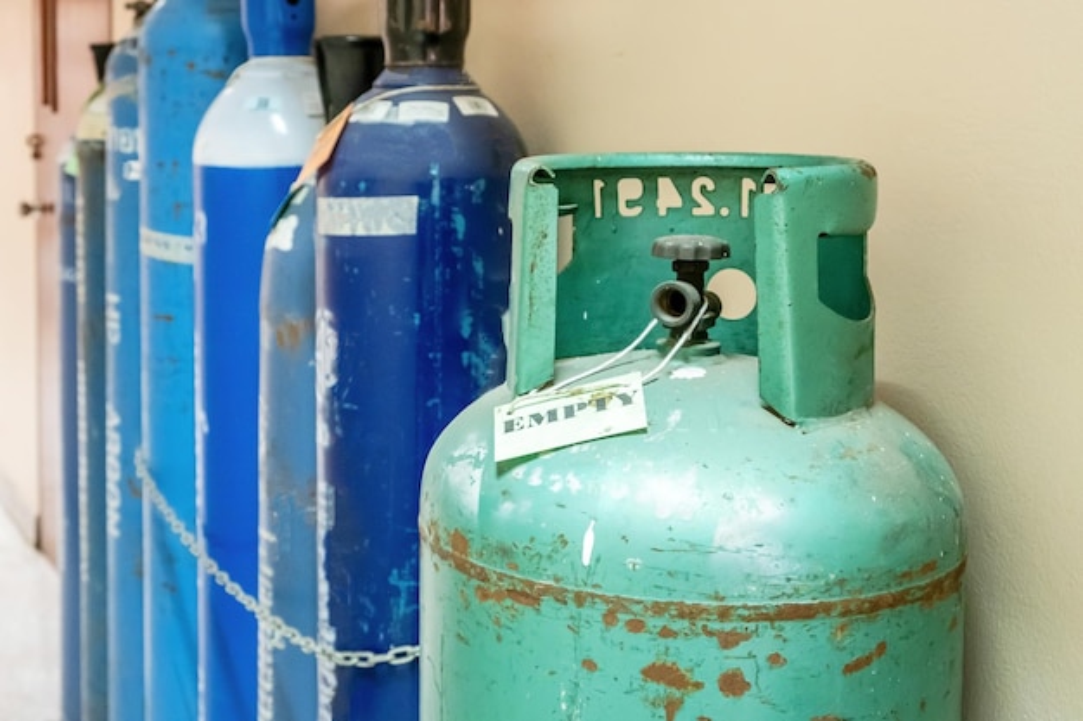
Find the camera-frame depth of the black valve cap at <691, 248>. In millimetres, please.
1405 mm.
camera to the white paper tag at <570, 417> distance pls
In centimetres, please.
138.8 cm.
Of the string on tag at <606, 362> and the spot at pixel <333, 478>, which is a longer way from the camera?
The spot at pixel <333, 478>.
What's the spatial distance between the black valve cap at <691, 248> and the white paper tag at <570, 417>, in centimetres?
12.4 cm.
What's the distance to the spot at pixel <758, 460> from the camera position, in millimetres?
1340 mm.
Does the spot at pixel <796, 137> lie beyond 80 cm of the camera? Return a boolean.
True
